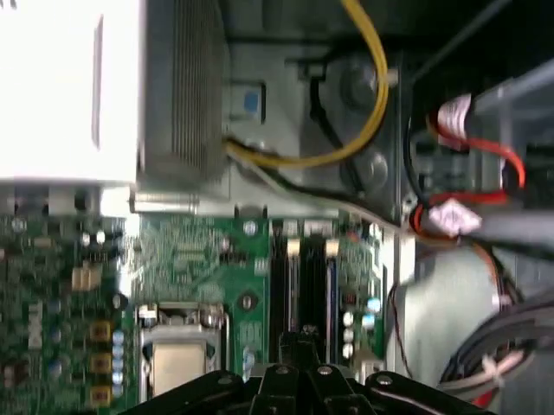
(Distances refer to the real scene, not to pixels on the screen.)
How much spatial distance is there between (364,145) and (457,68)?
5.4cm

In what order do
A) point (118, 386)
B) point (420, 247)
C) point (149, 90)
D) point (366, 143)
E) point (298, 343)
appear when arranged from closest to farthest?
point (149, 90), point (298, 343), point (366, 143), point (118, 386), point (420, 247)

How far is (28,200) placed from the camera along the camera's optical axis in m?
0.200

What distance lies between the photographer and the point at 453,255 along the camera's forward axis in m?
0.220

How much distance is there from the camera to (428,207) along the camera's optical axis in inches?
5.70

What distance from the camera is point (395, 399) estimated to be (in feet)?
0.297

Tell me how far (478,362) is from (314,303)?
83mm

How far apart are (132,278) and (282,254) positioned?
0.290ft

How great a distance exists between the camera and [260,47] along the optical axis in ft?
0.696

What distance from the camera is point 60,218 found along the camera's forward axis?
0.197 m

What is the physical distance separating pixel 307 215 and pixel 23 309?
6.85 inches

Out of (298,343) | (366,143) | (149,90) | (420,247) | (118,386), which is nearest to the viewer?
(149,90)

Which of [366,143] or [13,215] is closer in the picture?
[366,143]

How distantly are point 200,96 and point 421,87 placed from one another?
0.137 metres

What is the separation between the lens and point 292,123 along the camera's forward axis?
21.3 cm

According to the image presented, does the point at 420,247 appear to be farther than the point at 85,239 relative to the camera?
Yes

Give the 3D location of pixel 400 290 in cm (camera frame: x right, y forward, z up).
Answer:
(7.9, 21.7, -5.0)

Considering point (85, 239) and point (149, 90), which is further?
point (85, 239)

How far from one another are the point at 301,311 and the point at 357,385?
0.097 meters

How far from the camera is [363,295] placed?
0.655ft

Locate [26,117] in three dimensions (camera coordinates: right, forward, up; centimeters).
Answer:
(-4.2, 5.8, 1.6)

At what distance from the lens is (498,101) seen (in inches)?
5.20

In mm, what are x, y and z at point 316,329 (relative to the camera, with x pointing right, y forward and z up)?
(23, 193, -67)
